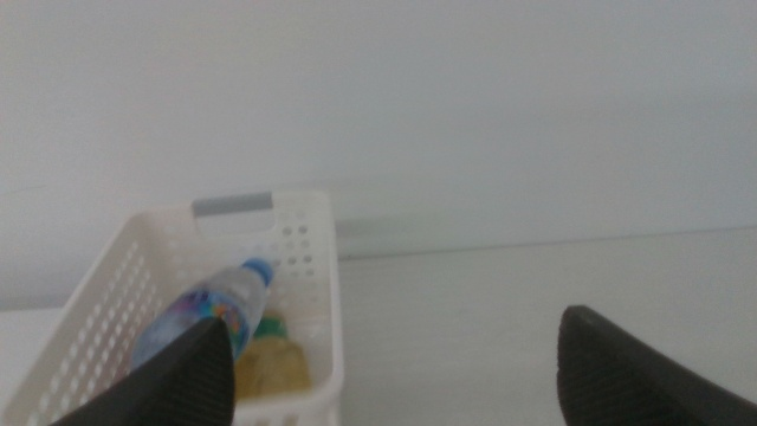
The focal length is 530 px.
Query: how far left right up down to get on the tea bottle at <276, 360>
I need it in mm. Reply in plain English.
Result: It needs 87mm to the left and 200mm down.
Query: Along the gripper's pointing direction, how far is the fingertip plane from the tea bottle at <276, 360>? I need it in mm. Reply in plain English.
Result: It's 260mm.
